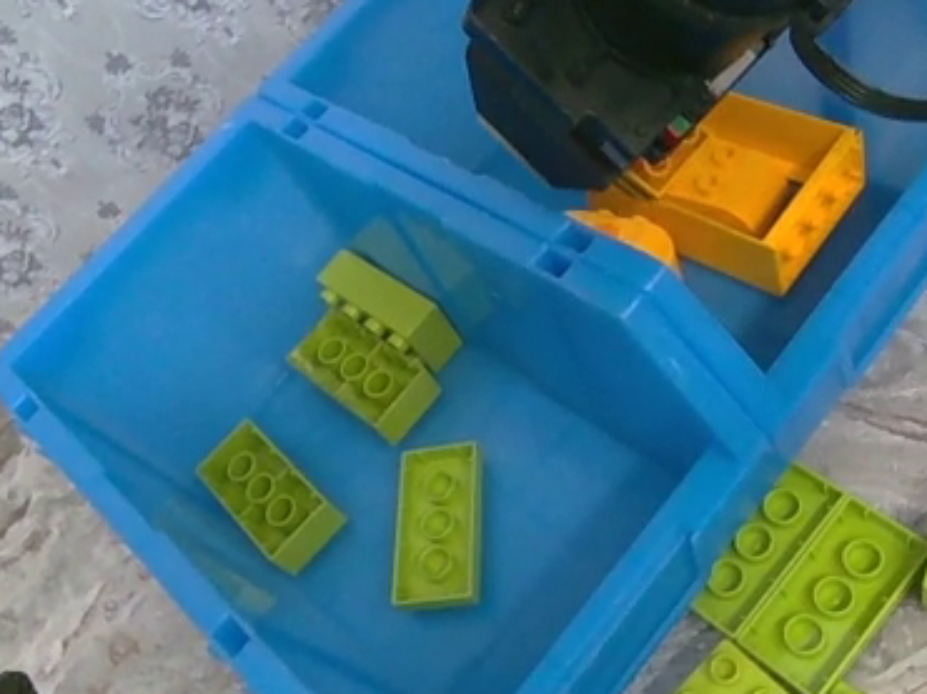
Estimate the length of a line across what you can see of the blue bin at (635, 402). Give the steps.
True span ≈ 24.5 cm
Edges: (244, 106), (758, 497)
Apparent span = √((758 − 244)² + (497 − 106)²) = 646 px
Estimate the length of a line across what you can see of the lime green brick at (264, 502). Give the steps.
True span ≈ 3.1 cm
Edges: (241, 525), (297, 471)
Apparent span = √((297 − 241)² + (525 − 471)²) = 78 px
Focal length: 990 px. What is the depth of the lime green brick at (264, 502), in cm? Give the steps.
Depth = focal length × true span / apparent span = 990 × 3.1 / 78 = 39.3 cm
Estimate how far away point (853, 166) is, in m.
0.389
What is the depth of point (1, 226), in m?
0.528
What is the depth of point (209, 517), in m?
0.398
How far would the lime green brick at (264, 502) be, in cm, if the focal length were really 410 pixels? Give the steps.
Depth = focal length × true span / apparent span = 410 × 3.1 / 78 = 16.3 cm
